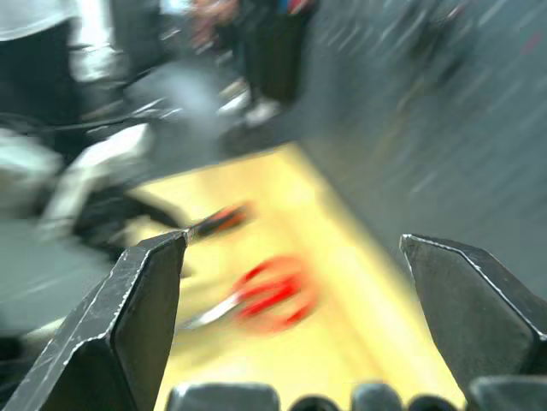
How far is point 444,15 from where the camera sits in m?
0.237

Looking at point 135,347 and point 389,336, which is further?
point 389,336

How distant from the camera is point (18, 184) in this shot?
0.810 ft

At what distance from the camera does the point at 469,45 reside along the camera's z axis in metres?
0.227

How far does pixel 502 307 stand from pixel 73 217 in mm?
286

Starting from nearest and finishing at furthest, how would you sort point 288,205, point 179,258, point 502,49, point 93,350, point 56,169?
point 93,350
point 179,258
point 502,49
point 56,169
point 288,205

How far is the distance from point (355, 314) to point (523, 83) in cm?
24.3

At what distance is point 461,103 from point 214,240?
32.0cm

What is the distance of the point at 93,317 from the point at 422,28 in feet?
0.977

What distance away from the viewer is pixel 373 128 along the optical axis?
0.369 meters

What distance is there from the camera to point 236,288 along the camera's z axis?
38.2cm

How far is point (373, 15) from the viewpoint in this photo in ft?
1.043

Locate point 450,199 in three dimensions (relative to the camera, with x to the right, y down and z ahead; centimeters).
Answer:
(15.2, -0.4, 28.5)

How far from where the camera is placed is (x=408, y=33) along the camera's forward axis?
0.923 ft

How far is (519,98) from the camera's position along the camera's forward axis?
0.208 meters

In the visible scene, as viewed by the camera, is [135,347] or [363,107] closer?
[135,347]

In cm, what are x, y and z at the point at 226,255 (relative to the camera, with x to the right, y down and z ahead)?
(-5.5, 6.3, 42.4)

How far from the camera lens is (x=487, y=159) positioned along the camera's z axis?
24.1 cm

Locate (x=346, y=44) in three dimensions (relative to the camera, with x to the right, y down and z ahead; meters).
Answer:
(0.084, -0.179, 0.374)

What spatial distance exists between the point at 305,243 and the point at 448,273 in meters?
0.352

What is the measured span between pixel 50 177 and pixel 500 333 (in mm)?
293

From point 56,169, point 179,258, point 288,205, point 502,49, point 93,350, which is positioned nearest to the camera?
point 93,350
